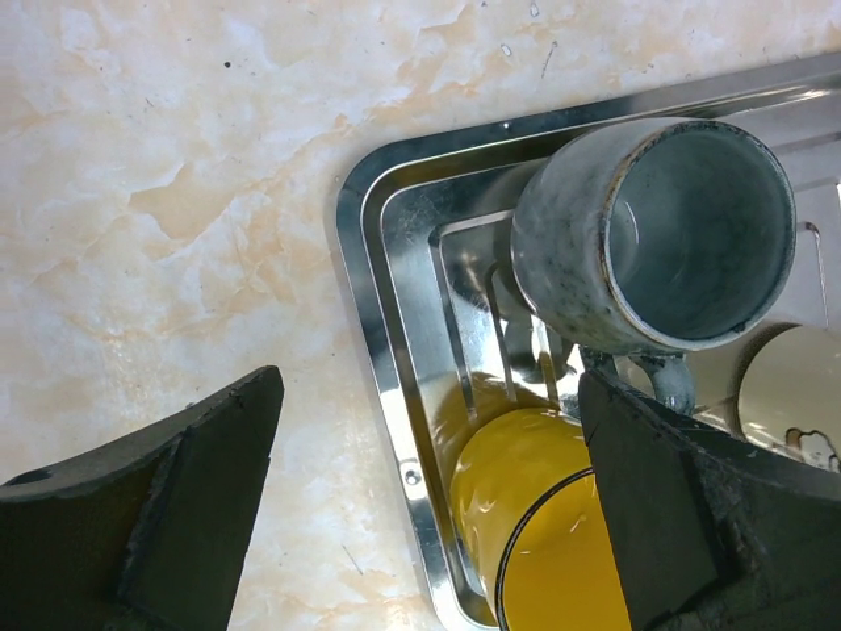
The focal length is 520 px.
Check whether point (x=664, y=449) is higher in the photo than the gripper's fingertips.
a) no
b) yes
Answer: a
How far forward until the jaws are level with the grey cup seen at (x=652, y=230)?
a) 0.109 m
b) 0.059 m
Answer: a
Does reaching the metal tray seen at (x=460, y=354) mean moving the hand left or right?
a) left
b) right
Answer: b
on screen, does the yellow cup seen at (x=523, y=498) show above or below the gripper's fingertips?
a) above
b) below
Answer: b
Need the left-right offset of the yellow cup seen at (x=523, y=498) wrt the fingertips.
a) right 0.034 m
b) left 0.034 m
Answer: a
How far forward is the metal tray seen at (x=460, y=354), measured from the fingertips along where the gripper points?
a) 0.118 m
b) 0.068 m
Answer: b
